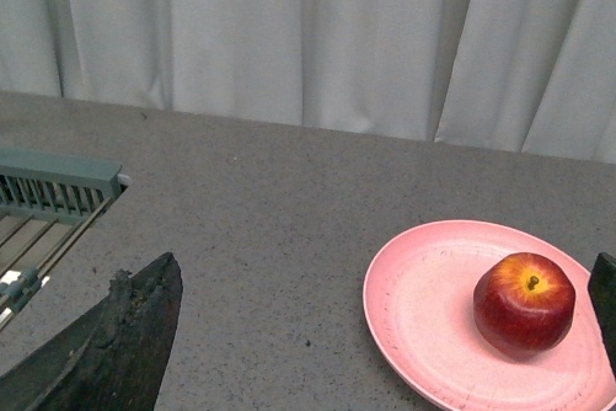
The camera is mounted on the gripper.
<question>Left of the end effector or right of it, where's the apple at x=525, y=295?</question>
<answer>Right.</answer>
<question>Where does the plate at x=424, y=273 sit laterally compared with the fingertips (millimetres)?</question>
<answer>80 millimetres to the right.</answer>
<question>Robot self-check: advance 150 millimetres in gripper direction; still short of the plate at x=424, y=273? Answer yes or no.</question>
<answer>Yes.</answer>
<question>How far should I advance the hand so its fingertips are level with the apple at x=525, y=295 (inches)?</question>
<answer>8 inches.</answer>
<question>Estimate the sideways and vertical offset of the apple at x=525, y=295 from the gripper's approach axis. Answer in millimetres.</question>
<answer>138 millimetres to the right, 201 millimetres down.</answer>
